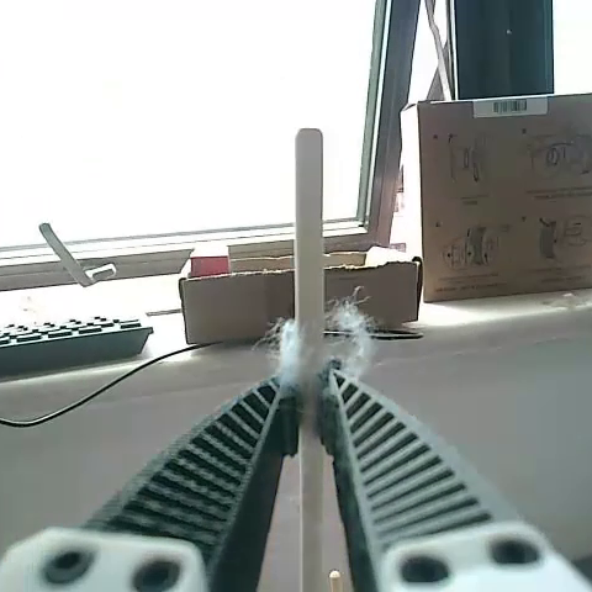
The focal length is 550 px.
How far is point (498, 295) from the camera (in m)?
0.547
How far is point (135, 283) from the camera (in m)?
0.759
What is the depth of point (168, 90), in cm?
70.2
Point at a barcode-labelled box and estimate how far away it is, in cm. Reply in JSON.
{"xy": [505, 204], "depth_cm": 53.0}
